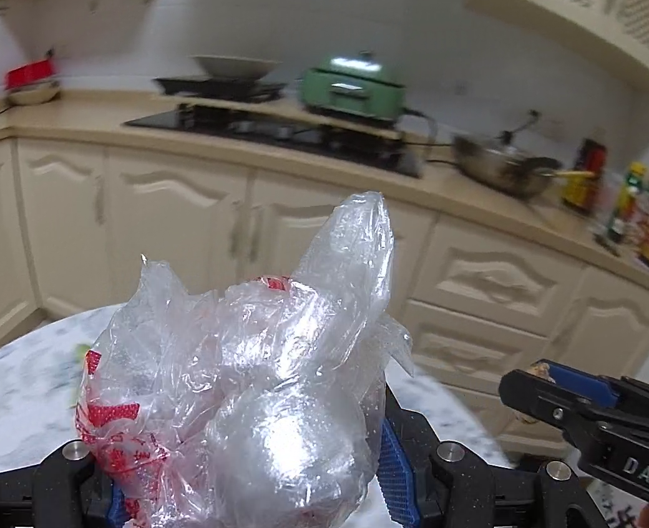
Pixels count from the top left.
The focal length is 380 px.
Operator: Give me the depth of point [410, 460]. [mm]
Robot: 82 millimeters
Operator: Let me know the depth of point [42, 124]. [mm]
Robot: 958 millimeters
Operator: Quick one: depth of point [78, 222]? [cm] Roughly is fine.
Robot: 106 centimeters
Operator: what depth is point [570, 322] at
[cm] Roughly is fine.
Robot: 90 centimeters
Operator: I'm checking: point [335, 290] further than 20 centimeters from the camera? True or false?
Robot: false
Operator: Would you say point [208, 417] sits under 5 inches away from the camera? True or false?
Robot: true
